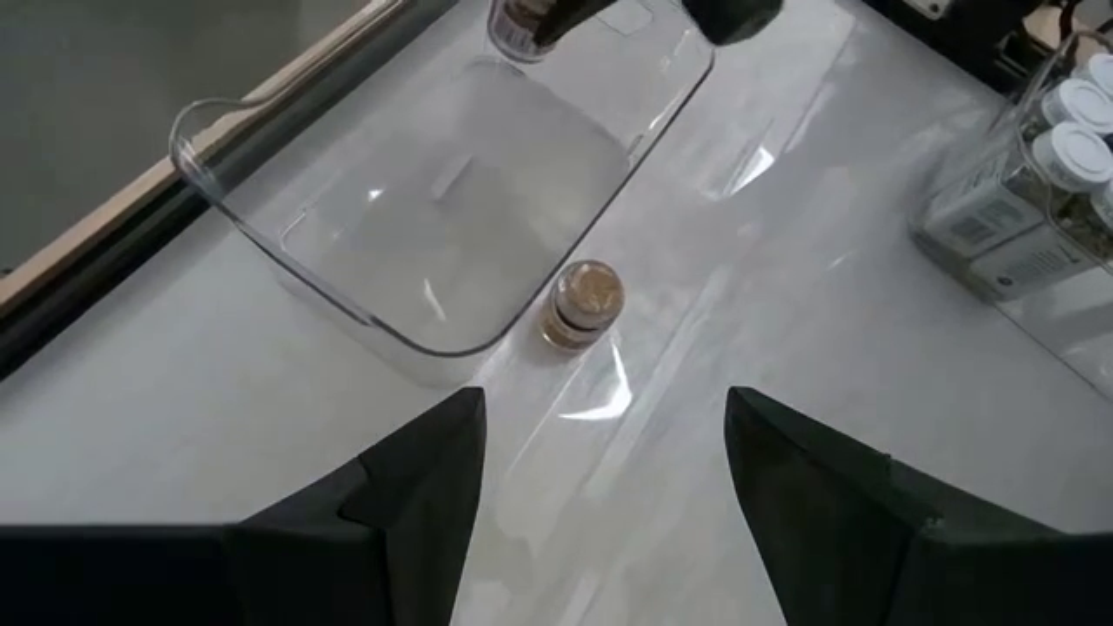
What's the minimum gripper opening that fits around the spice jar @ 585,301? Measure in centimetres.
3.8 centimetres
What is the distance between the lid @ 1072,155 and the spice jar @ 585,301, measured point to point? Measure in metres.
0.323 metres
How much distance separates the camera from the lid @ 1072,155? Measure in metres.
0.348 metres
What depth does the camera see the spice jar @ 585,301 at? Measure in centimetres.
30.4 centimetres
